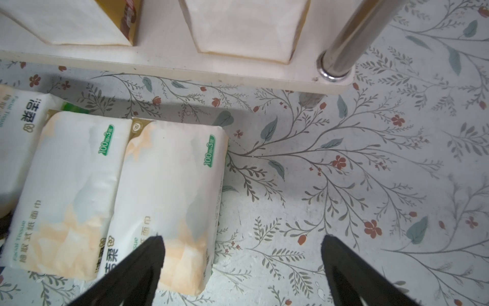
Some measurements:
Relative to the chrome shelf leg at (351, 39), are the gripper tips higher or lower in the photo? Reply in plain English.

In the photo, the gripper tips appear lower than the chrome shelf leg at (351, 39).

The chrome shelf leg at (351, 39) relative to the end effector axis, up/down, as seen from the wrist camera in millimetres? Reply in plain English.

Shift 99 millimeters up to line up.

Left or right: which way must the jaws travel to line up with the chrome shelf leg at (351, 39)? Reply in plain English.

Right for the chrome shelf leg at (351, 39).

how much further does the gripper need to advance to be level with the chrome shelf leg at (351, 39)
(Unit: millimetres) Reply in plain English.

Looks like 76 millimeters.

